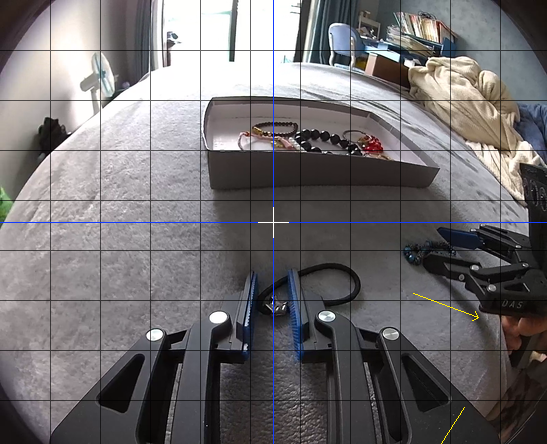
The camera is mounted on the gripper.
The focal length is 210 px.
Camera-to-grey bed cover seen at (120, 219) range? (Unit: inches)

5.5

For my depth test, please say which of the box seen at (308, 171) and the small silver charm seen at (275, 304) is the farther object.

box

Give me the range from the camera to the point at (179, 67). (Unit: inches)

26.9

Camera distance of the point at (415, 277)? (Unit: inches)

5.3

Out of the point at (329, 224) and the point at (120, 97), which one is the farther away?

point at (120, 97)

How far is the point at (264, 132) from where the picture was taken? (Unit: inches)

9.7

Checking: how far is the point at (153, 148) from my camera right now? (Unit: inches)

8.6

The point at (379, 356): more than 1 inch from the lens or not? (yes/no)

Yes.

